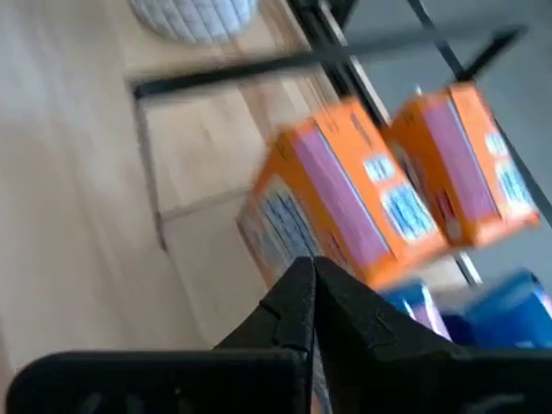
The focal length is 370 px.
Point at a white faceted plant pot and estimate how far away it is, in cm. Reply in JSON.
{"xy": [188, 21], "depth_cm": 33.7}
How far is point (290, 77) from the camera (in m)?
0.367
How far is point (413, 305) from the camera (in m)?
0.133
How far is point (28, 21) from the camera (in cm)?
31.8
